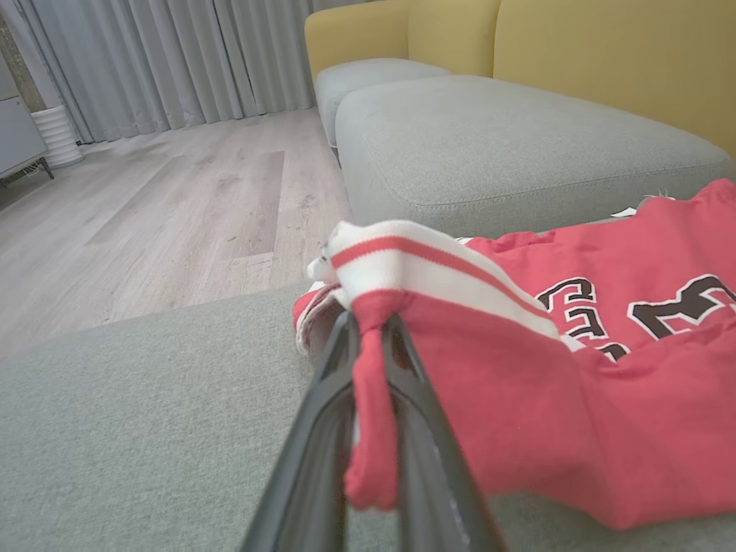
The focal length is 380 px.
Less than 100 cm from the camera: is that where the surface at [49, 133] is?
no
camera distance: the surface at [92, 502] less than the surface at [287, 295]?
yes
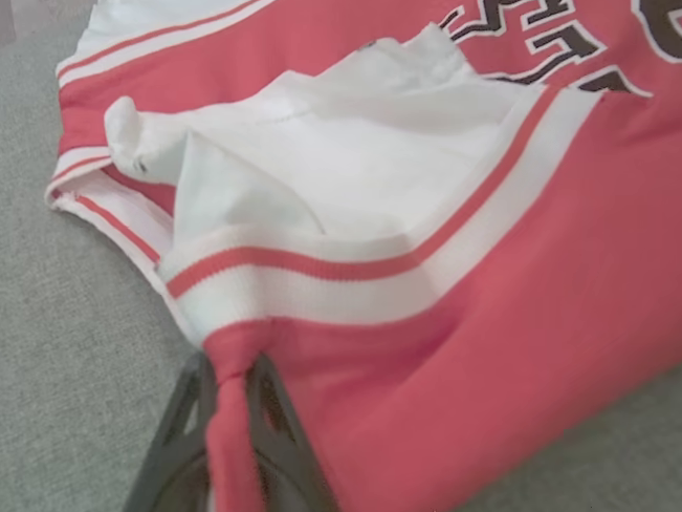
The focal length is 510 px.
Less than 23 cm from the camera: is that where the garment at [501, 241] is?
yes
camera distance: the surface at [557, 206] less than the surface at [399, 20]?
yes
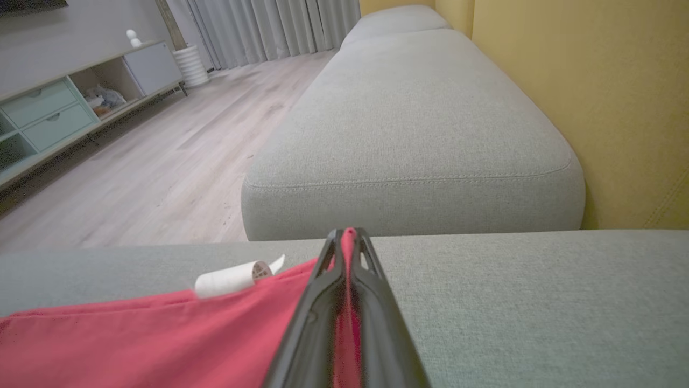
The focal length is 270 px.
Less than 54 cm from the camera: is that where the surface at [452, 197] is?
yes
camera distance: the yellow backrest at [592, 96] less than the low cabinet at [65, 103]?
yes
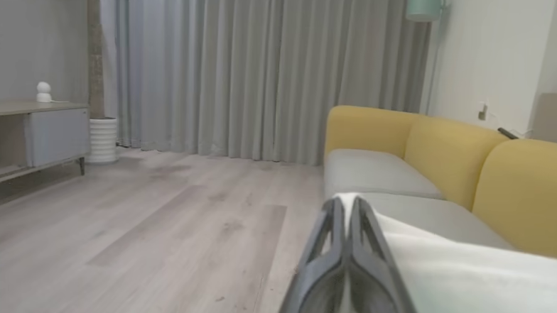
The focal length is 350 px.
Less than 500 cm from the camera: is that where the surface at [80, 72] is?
yes
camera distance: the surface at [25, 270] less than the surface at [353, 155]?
yes
